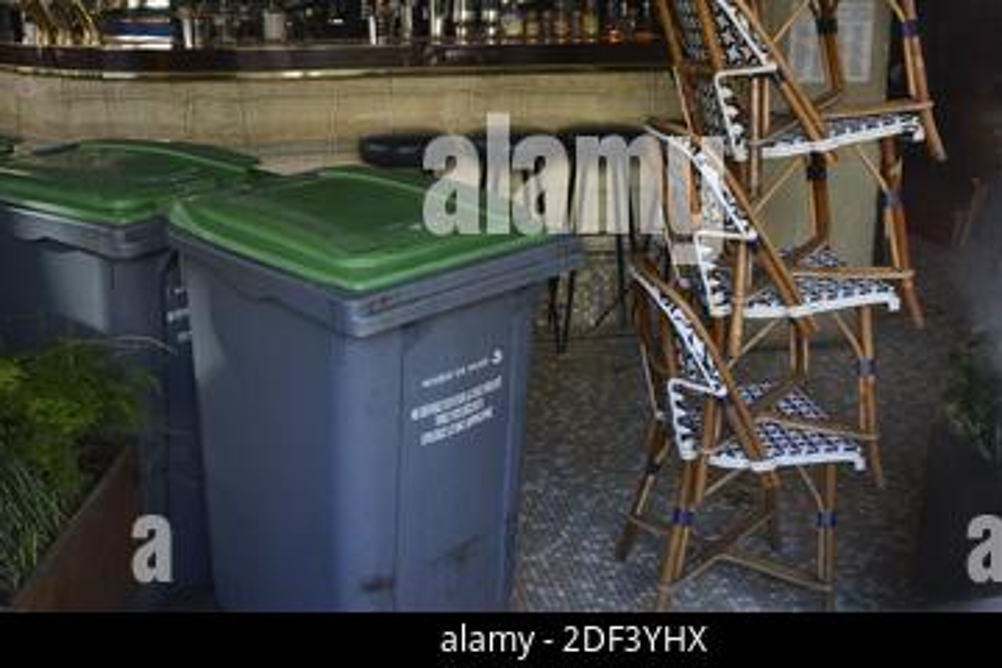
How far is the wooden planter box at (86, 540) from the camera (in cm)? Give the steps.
Edges: (135, 448), (17, 612)
Actual size ≈ 41.0 cm
Size in the image = √((135 − 17)² + (612 − 448)²) = 202 px
Focal length ≈ 1230 px
Depth = focal length × actual size / size in the image = 1230 × 41.0 / 202 = 249.7 cm
